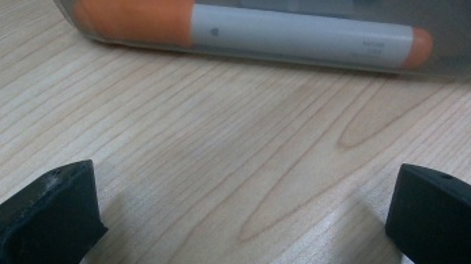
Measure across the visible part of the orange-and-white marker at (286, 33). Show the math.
Real size ~ 13.8 cm
Edges: (73, 12), (432, 48)
Size in pixels = sqrt((432 - 73)**2 + (48 - 12)**2) = 361 px
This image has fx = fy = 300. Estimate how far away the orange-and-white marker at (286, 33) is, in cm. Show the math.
Depth = focal length * real size / size in pixels = 300 * 13.8 / 361 = 11.5 cm
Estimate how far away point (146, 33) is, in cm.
11.6
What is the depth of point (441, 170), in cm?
10.8
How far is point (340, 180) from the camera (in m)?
0.10
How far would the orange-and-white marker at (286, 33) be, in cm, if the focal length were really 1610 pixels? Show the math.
Depth = focal length * real size / size in pixels = 1610 * 13.8 / 361 = 61.5 cm
